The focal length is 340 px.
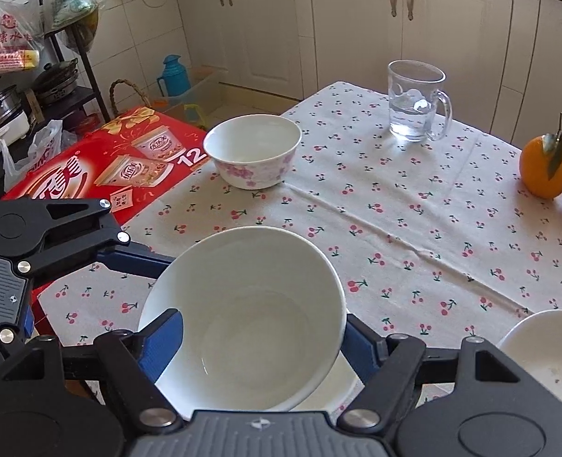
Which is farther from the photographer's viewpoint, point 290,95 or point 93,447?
point 290,95

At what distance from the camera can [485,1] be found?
2.444ft

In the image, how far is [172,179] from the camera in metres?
0.48

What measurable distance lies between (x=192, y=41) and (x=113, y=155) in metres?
1.48

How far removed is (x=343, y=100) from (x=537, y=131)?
2.765ft

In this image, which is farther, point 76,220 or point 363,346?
point 76,220

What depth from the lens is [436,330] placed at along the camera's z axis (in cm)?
26.4

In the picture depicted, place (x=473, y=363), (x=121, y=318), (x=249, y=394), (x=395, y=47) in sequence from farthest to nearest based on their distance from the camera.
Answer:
1. (x=395, y=47)
2. (x=121, y=318)
3. (x=249, y=394)
4. (x=473, y=363)

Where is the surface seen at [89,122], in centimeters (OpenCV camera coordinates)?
(-78.8, -44.7, 122.8)

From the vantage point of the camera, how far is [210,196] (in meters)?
0.40

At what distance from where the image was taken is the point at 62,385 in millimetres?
58

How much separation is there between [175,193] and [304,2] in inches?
45.50

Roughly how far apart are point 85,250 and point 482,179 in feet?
1.44

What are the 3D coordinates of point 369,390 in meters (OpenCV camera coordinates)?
(0.020, 0.035, 0.067)

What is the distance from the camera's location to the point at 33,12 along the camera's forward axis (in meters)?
0.76

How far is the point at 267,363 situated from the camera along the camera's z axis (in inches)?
6.24

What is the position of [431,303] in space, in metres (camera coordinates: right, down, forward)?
(0.135, 0.065, 0.283)

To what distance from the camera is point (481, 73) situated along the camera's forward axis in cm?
92.0

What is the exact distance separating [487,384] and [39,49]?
1330 mm

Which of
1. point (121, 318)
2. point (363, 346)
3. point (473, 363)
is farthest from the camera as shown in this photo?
point (121, 318)

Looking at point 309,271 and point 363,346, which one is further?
point 309,271

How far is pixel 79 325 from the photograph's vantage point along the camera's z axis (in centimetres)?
28.6

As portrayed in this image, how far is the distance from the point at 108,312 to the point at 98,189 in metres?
0.26
